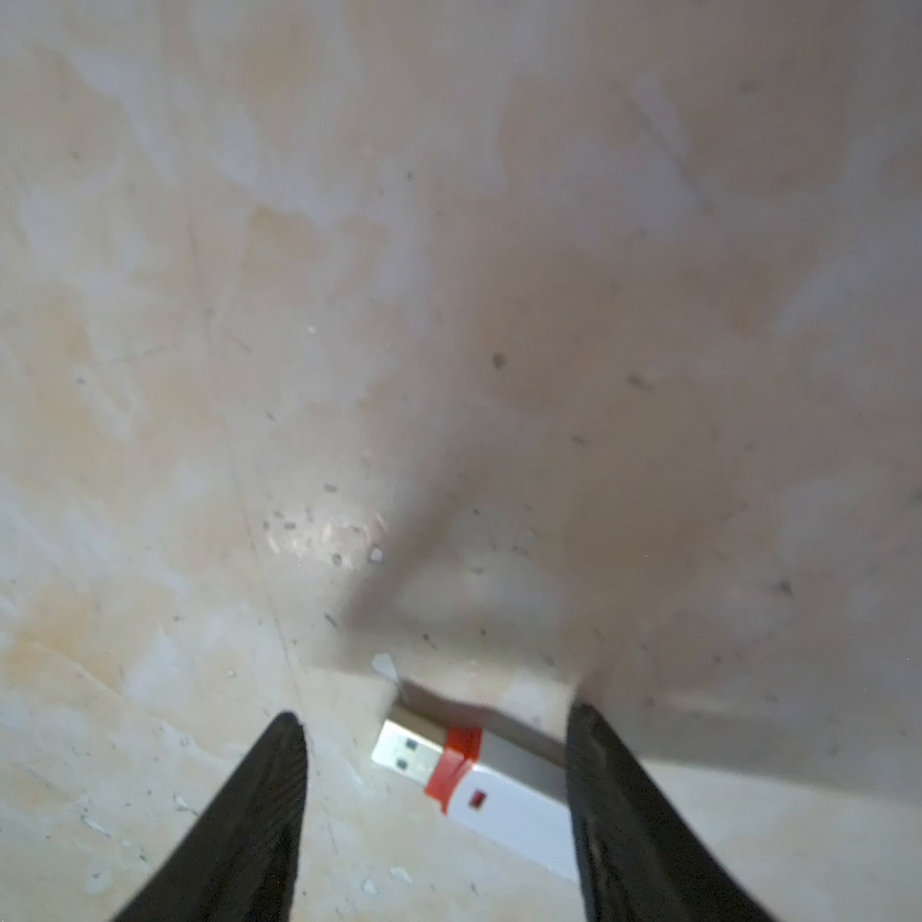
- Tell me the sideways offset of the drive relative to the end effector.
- 1.3cm to the right
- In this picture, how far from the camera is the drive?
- 10.5cm
